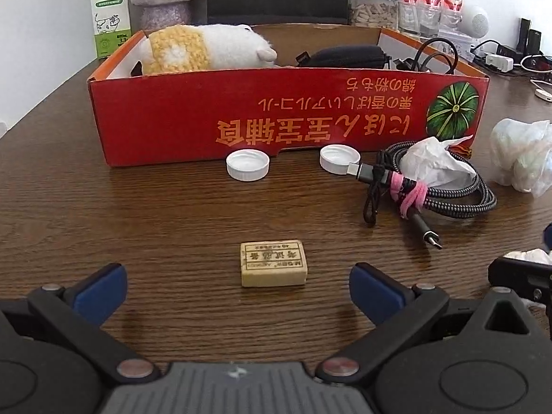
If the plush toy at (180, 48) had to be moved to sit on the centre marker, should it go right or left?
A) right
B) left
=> A
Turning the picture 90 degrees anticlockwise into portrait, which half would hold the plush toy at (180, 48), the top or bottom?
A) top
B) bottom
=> B
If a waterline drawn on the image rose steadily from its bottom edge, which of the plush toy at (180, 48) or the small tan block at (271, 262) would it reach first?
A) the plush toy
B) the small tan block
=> B
